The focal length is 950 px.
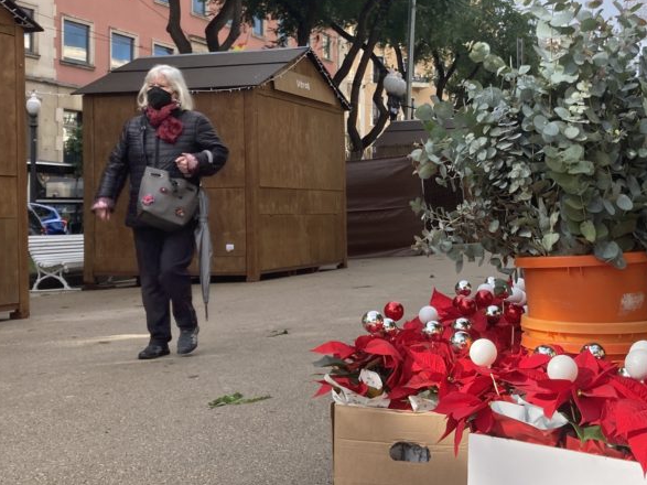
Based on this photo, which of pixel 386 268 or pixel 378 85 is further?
pixel 378 85

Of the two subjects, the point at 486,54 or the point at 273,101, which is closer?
the point at 486,54

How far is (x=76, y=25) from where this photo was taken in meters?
34.3

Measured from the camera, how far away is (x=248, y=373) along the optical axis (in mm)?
5384

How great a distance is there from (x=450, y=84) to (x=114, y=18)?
12.8 metres

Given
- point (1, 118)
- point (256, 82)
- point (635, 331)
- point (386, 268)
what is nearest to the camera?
point (635, 331)

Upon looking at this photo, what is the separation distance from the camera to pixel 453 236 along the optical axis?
3.11 metres

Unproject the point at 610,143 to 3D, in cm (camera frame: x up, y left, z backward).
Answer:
(30, -86, -278)

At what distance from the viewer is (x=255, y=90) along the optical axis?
37.6 ft

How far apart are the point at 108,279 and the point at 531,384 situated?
995cm

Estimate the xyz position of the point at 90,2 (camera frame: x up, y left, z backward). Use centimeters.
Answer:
(855, 821, -3476)

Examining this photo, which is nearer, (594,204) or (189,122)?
(594,204)

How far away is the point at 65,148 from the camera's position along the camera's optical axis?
33.8 meters

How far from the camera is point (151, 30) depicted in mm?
38635

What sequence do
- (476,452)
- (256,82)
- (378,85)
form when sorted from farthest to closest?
(378,85)
(256,82)
(476,452)

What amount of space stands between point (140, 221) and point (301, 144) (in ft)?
23.7

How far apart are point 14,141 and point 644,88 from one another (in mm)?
6723

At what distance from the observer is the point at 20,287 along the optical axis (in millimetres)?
8604

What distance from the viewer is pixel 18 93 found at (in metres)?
8.45

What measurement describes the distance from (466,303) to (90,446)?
1.57 meters

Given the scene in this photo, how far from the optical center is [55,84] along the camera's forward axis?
33.0m

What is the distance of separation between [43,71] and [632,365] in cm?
3234

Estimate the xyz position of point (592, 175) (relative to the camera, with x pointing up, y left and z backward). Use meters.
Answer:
(0.20, -0.80, -2.79)
